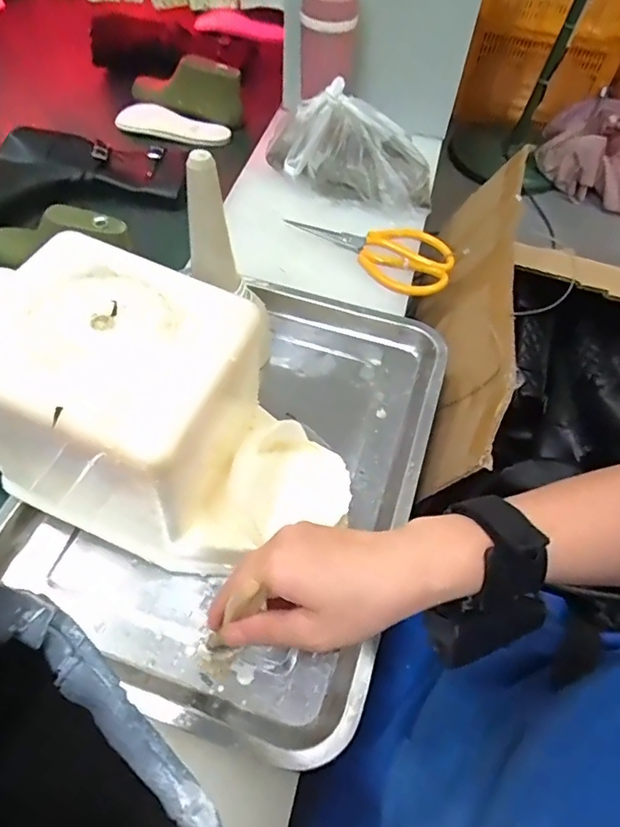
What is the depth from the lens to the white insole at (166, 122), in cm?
81.1
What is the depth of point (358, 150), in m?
0.62
